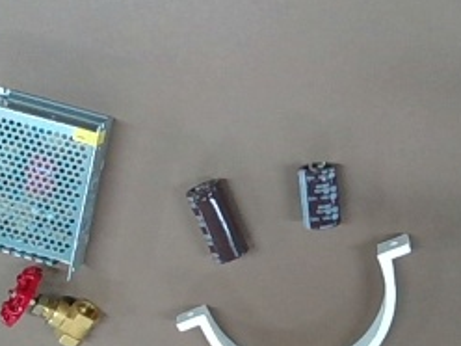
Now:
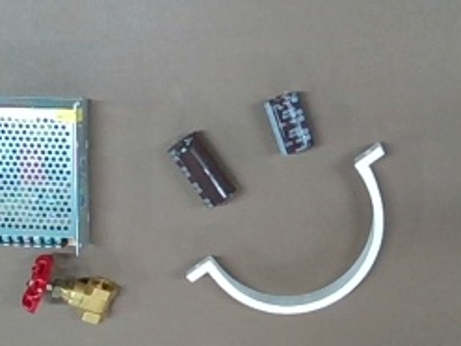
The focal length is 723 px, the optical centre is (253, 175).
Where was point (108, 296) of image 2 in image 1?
[90, 324]
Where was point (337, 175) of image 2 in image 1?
[355, 257]
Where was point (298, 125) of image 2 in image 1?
[329, 202]
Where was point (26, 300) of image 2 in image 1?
[5, 312]
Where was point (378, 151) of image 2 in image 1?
[404, 247]
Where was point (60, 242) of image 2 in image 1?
[53, 261]
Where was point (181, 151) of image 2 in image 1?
[200, 200]
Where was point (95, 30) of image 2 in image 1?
[137, 49]
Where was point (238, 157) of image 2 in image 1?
[258, 214]
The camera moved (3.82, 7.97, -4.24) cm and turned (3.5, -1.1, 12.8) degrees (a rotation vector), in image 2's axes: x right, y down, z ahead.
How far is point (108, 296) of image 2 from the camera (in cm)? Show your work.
Match in image 1: (90, 324)
Lens distortion: small
With the camera's turn undone = (90, 324) rotated by (-3.5, 1.1, -12.8) degrees = (144, 401)
Disparity in y = 401 − 296 = 105 px
Pixels from centre = 401 − 175 = 226 px
Depth = (focal length × move down − pixels from centre × move ahead) / disparity = (723 × 7.97 − 226 × (-4.24)) / 105 = (5762.31 − (-958.24)) / 105 = 6720.55 / 105 = 64.0 cm
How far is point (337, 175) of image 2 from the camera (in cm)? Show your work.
Match in image 1: (355, 257)
Lens distortion: small
With the camera's turn undone = (355, 257) rotated by (-3.5, 1.1, -12.8) degrees = (391, 275)
Disparity in y = 275 − 175 = 100 px
Pixels from centre = 275 − 175 = 100 px
Depth = (focal length × move down − pixels from centre × move ahead) / disparity = (723 × 7.97 − 100 × (-4.24)) / 100 = (5762.31 − (-424)) / 100 = 6186.31 / 100 = 61.9 cm
